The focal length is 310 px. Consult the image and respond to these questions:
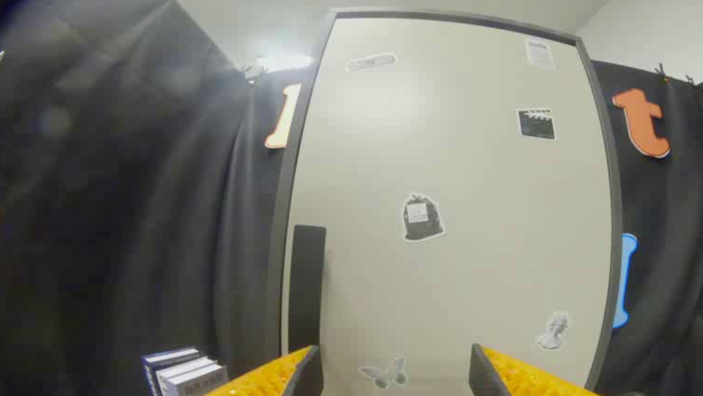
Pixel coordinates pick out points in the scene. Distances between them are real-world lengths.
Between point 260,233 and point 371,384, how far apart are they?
76.9 cm

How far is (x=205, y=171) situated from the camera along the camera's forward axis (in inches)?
36.96

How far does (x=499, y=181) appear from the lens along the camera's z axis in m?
0.288

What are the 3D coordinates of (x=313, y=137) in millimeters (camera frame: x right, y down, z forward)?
(-44, -78, 338)

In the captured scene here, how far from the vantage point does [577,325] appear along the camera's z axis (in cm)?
23.2

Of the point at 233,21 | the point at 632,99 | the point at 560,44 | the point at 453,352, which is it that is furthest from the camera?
the point at 233,21

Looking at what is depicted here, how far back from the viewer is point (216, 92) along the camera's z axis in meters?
0.960

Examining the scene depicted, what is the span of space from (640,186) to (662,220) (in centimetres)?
12.9

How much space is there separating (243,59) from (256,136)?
1.588 meters

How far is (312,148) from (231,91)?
911 millimetres

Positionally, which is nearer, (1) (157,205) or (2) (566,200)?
(2) (566,200)

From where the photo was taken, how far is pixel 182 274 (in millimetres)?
805

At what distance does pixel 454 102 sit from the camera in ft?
1.043

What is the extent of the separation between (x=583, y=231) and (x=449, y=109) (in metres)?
0.213

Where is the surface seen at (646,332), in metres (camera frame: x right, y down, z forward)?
(0.783, 0.402, 0.456)

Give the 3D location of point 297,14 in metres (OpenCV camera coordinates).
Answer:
(-0.423, -1.413, 1.699)

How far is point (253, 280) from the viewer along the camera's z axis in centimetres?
90.0

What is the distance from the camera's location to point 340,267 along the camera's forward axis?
295mm

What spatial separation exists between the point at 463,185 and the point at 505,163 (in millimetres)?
55

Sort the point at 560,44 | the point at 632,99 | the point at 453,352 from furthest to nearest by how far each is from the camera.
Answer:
the point at 632,99 > the point at 560,44 > the point at 453,352

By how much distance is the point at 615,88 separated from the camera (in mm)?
624

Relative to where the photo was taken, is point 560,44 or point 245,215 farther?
point 245,215

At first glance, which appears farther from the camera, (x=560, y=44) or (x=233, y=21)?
(x=233, y=21)
